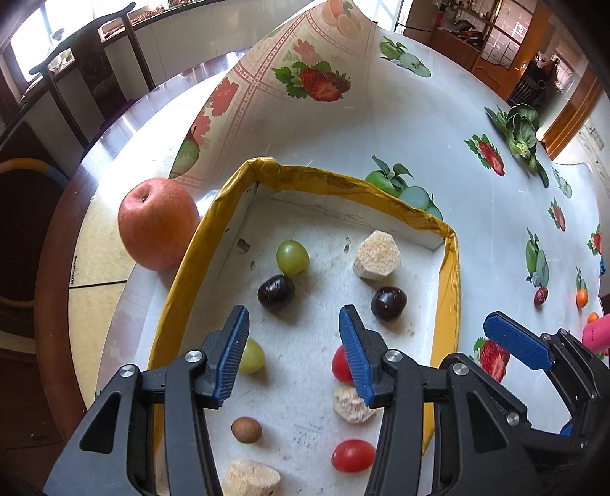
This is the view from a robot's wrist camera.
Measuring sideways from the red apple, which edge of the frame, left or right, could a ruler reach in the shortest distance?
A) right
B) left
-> B)
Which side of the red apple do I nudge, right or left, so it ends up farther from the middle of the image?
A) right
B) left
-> A)
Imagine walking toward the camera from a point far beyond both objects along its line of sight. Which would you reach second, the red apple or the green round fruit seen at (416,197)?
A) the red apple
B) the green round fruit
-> A)
